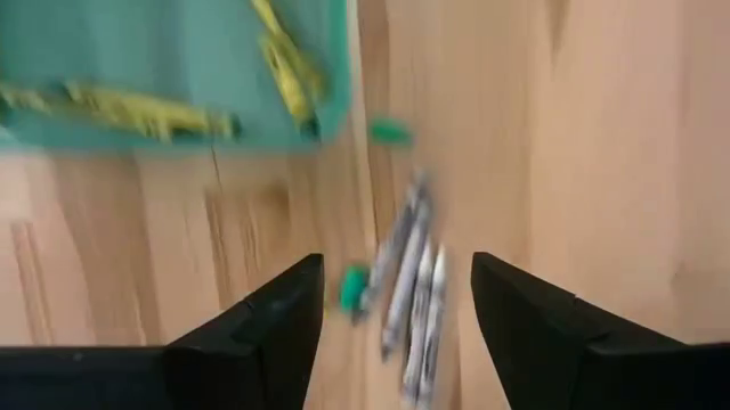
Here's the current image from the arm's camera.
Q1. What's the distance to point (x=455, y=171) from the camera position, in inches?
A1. About 7.9 in.

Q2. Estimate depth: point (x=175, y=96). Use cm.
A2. About 18.4 cm.

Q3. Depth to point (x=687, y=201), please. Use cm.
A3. About 21.3 cm.

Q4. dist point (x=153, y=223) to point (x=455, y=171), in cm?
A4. About 16.2 cm.

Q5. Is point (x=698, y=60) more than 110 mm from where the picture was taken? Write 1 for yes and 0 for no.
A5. 1

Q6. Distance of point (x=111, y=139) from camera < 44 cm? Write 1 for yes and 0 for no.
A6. 1

